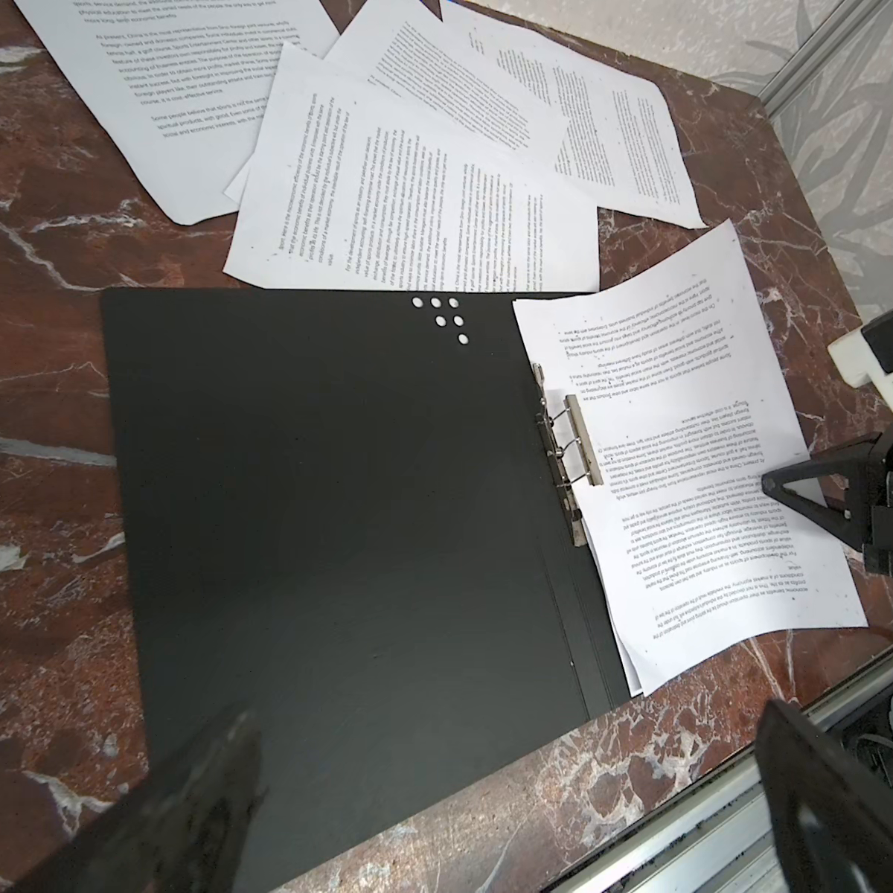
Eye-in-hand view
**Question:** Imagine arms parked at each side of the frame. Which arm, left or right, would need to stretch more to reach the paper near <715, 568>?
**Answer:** left

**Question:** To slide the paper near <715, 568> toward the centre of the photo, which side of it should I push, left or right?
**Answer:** right

